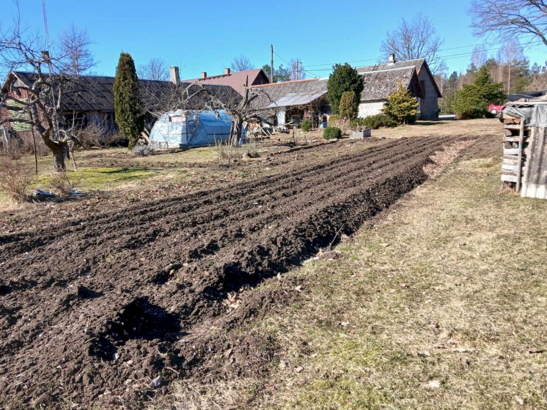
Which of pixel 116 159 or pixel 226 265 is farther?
pixel 116 159

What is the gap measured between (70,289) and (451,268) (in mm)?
4683

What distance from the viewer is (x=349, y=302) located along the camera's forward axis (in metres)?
4.40

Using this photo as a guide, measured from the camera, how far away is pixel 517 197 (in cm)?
852

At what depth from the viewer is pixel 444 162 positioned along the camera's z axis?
14.5 m

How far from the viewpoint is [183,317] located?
407cm

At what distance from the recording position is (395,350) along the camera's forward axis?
139 inches

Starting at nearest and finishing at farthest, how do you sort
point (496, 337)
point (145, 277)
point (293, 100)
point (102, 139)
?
point (496, 337)
point (145, 277)
point (102, 139)
point (293, 100)

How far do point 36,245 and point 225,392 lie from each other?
4.62 meters

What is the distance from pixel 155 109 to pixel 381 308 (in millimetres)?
24264

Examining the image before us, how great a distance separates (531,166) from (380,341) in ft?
22.3

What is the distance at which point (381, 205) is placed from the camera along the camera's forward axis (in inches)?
330

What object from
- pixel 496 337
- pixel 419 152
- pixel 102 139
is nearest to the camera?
pixel 496 337

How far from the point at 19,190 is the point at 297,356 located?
8.33 meters

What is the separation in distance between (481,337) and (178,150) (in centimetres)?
2136

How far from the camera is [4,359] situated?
3266mm

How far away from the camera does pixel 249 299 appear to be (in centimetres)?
438

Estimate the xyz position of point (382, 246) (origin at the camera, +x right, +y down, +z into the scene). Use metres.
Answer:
(1.65, 0.63, 6.11)

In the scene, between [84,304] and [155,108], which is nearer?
[84,304]

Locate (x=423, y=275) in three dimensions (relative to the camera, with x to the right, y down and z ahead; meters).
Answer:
(1.87, 0.89, 5.05)

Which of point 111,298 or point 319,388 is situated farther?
point 111,298

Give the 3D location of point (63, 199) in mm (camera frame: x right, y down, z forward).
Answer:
(-5151, -147, 9543)

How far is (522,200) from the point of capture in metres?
8.32
